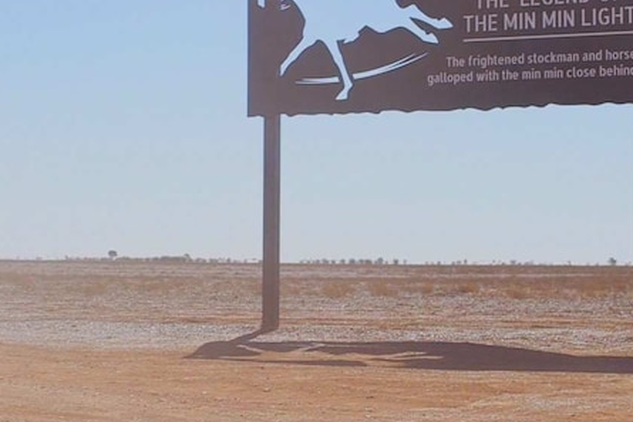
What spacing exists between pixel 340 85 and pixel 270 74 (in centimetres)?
120

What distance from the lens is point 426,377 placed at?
1584 centimetres

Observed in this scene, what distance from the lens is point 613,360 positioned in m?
18.6

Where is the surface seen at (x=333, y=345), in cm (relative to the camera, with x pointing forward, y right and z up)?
(2067, 23, -190)

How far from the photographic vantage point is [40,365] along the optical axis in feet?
53.1

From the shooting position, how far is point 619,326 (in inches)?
1022

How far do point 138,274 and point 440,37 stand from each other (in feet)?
132

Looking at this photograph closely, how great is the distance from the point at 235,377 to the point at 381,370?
2093mm

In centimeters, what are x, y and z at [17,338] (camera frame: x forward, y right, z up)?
(2168, -447, -192)

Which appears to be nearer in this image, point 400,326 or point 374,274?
point 400,326

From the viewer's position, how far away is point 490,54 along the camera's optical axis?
73.6 ft

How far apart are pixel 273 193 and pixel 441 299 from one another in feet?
49.3

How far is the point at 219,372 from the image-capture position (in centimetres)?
1595

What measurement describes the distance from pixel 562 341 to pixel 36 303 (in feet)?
51.6

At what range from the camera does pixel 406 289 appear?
45.4 meters

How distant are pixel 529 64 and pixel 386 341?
4698 millimetres

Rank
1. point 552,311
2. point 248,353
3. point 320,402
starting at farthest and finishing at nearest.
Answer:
point 552,311, point 248,353, point 320,402

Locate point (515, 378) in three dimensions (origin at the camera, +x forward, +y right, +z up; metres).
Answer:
(15.71, 2.10, -1.77)

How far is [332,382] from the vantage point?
49.3 ft

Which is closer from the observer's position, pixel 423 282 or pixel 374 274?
pixel 423 282

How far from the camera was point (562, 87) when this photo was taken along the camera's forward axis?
2207 cm

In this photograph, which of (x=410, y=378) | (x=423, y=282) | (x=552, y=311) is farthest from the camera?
(x=423, y=282)
